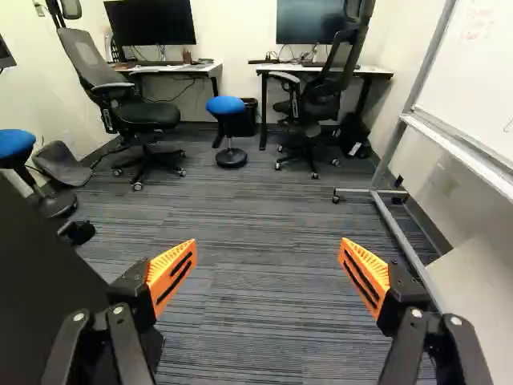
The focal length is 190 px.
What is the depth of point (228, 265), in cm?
110.3
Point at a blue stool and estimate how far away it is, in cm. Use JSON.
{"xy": [223, 107], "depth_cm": 153.2}
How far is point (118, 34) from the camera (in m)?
1.85
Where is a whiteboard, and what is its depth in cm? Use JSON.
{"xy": [467, 90], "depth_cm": 72.2}
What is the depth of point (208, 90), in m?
2.40
